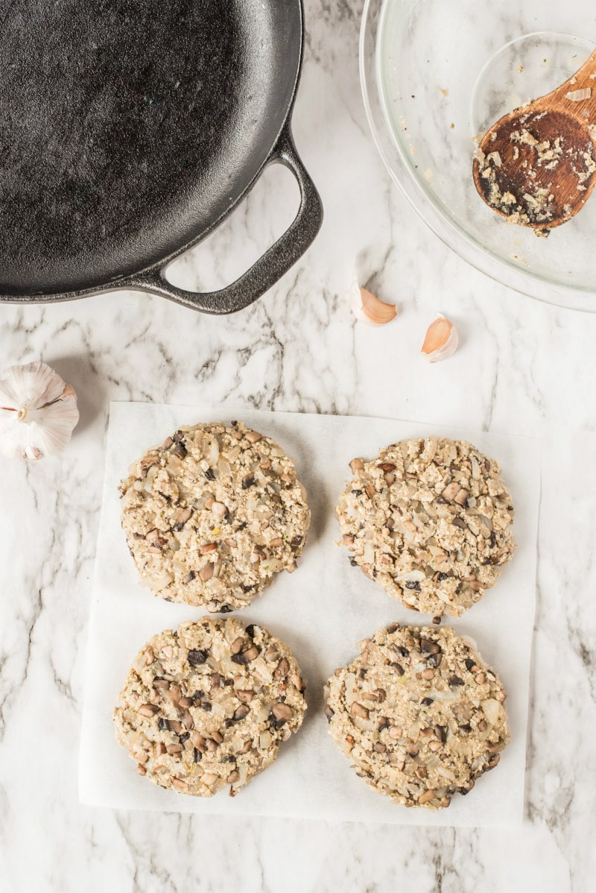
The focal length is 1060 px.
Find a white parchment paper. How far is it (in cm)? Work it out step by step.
Location: (308, 625)
Endpoints: (90, 621), (529, 628)
Apparent size = √((529 − 90)² + (628 − 621)²) = 439 px
True size ≈ 26.5 cm
Depth = focal length × true size ÷ apparent size = 1060 × 26.5 ÷ 439 = 64.0 cm
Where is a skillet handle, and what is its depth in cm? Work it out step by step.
Location: (260, 267)
Endpoints: (186, 306), (316, 192)
Apparent size = √((316 − 186)² + (306 − 192)²) = 173 px
True size ≈ 9.2 cm
Depth = focal length × true size ÷ apparent size = 1060 × 9.2 ÷ 173 = 56.4 cm
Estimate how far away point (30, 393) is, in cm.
61.4
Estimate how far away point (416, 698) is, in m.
0.620
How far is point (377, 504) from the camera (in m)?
0.626
